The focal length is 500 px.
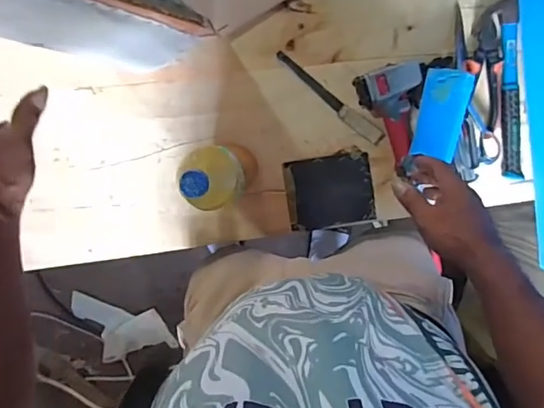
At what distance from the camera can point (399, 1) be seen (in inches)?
30.01

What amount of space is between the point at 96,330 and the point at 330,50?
1.095 m

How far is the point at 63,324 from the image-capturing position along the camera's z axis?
140.5 centimetres

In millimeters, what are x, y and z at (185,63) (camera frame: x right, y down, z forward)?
(-137, -224, 794)

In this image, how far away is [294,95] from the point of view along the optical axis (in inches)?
31.08

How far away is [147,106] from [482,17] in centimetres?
53.8

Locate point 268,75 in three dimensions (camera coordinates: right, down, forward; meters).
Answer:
(-0.005, -0.203, 0.785)

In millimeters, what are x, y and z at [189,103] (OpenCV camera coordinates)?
(-134, -163, 808)

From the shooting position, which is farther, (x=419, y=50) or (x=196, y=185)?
(x=419, y=50)

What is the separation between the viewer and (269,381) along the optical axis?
31.4 cm

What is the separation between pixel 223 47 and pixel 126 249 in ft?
1.220

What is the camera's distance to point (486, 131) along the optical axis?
0.777 m

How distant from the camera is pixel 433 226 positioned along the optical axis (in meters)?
0.512

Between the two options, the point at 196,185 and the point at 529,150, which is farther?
the point at 529,150

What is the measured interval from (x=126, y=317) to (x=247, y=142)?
863 millimetres

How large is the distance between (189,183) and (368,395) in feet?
1.073

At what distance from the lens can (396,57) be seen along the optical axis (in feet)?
2.528

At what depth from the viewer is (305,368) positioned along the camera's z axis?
0.329 metres

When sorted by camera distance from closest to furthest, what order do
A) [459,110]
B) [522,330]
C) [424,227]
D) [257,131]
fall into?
1. [522,330]
2. [424,227]
3. [459,110]
4. [257,131]

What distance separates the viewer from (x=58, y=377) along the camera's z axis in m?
1.426

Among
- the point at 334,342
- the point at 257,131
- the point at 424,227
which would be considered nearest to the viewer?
the point at 334,342

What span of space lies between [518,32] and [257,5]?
395 mm
